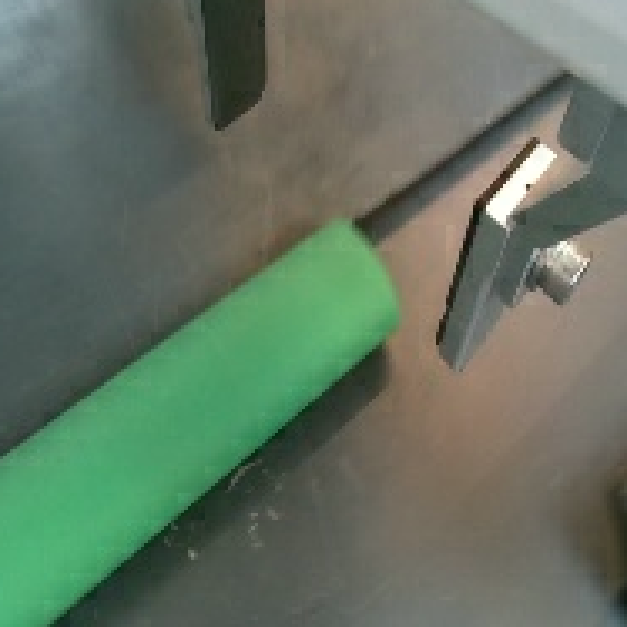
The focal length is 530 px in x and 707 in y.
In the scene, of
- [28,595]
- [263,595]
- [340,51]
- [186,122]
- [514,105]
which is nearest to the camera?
[28,595]

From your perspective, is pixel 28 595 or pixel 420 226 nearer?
pixel 28 595

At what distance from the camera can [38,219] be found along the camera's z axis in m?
0.178

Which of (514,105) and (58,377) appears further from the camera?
(514,105)

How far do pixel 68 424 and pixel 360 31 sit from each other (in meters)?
0.168

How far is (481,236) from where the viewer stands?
0.361 feet

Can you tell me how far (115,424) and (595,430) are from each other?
16.3 cm

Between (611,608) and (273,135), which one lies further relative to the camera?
(273,135)

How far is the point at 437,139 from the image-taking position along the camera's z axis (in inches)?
9.67

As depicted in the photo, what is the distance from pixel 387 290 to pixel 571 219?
0.308ft

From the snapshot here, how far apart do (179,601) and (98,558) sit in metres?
0.028

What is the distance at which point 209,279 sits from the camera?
20.0 centimetres

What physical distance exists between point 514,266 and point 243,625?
0.366 feet

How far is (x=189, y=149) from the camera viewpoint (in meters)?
0.199

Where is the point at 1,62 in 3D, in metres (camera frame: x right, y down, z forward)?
(-0.106, -0.064, 0.174)

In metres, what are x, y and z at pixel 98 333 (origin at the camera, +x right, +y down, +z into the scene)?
(-0.076, 0.005, 0.185)

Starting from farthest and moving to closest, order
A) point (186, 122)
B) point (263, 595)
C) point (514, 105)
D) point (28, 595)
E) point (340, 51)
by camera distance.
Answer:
point (514, 105) → point (340, 51) → point (186, 122) → point (263, 595) → point (28, 595)

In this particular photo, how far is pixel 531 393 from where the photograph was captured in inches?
7.71

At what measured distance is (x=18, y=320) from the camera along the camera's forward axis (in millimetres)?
175

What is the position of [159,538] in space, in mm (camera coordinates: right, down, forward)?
(-51, 56, 172)

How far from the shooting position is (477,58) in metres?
0.257

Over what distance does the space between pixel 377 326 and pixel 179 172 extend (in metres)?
0.086

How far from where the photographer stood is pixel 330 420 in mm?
192
